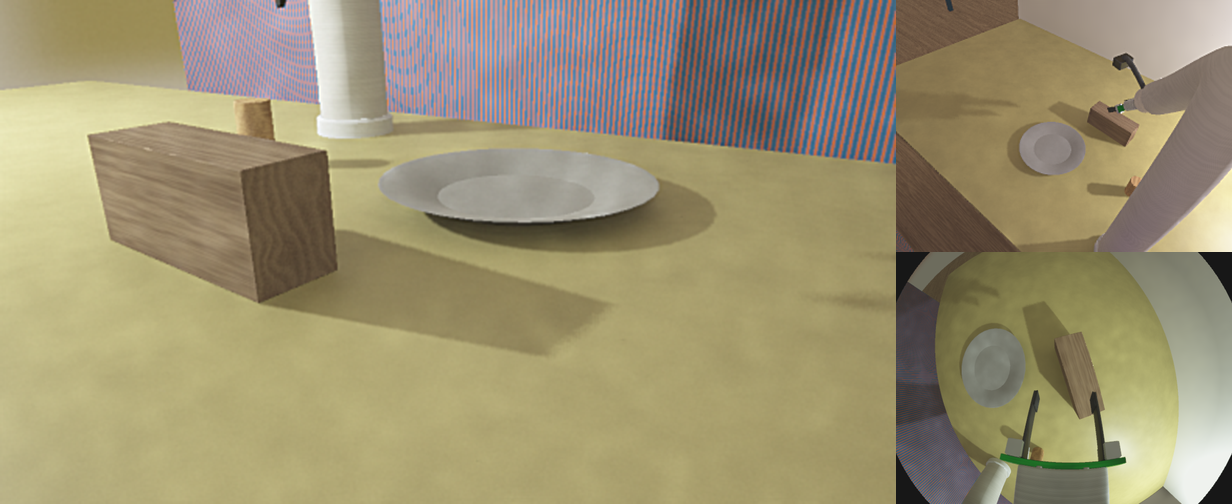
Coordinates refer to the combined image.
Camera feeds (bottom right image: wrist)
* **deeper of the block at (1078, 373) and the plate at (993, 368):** The plate
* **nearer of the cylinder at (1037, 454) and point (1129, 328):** The cylinder at (1037, 454)
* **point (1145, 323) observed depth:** 300 mm
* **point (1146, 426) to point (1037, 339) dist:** 448 mm
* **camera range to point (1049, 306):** 275 mm
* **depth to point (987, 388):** 261 mm
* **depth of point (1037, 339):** 275 mm
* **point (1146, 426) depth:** 305 mm
